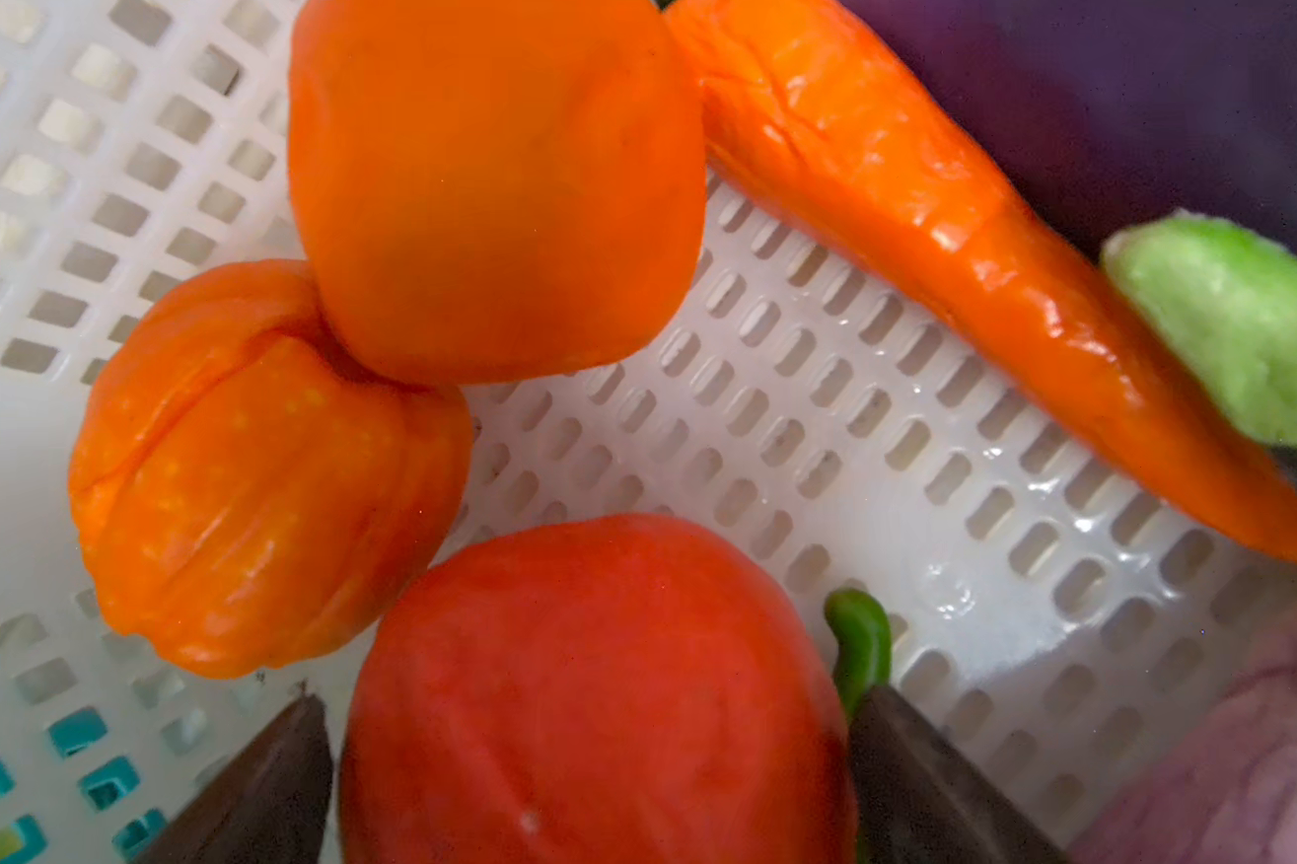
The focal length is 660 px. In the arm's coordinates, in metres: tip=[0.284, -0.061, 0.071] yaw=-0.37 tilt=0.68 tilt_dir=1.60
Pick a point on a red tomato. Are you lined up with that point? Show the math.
Red tomato: at (593, 770)
Going straight down, the gripper lands at: (581, 726)
Offset right in the image ~ 0.007 m
Offset up in the image ~ 0.003 m
Image right, in the arm's axes = (cos(yaw), sin(yaw)) = (cos(-0.37), sin(-0.37)) = (0.932, -0.362)
Image up, in the arm's axes = (-sin(yaw), cos(yaw)) = (0.362, 0.932)
Move = offset right * image right + offset up * image up = 0.007 * (0.932, -0.362) + 0.003 * (0.362, 0.932) = (0.008, 0.000) m
New position = tip + move = (0.284, -0.061) + (0.008, 0.000) = (0.292, -0.061) m
Length of the move = sqrt(0.008**2 + 0.000**2) = 0.008 m
Lined up (within 0.02 m)? 0.008 < 0.02, so yes
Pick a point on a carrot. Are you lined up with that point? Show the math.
Carrot: at (950, 228)
Going straight down, the gripper lands at: (581, 726)
Offset right in the image ~ 0.058 m
Offset up in the image ~ 0.072 m
Image right, in the arm's axes = (cos(yaw), sin(yaw)) = (cos(-0.37), sin(-0.37)) = (0.932, -0.362)
Image up, in the arm's axes = (-sin(yaw), cos(yaw)) = (0.362, 0.932)
Move = offset right * image right + offset up * image up = 0.058 * (0.932, -0.362) + 0.072 * (0.362, 0.932) = (0.080, 0.046) m
New position = tip + move = (0.284, -0.061) + (0.080, 0.046) = (0.364, -0.015) m
Length of the move = sqrt(0.080**2 + 0.046**2) = 0.092 m
Lined up (within 0.02 m)? 0.092 >= 0.02, so no
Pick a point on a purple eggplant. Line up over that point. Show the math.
Purple eggplant: at (1157, 51)
Going straight down, the gripper lands at: (581, 726)
Offset right in the image ~ 0.082 m
Offset up in the image ~ 0.089 m
Image right, in the arm's axes = (cos(yaw), sin(yaw)) = (cos(-0.37), sin(-0.37)) = (0.932, -0.362)
Image up, in the arm's axes = (-sin(yaw), cos(yaw)) = (0.362, 0.932)
Move = offset right * image right + offset up * image up = 0.082 * (0.932, -0.362) + 0.089 * (0.362, 0.932) = (0.109, 0.053) m
New position = tip + move = (0.284, -0.061) + (0.109, 0.053) = (0.393, -0.008) m
Length of the move = sqrt(0.109**2 + 0.053**2) = 0.121 m
Lined up before the move (within 0.02 m)? 0.121 >= 0.02, so no
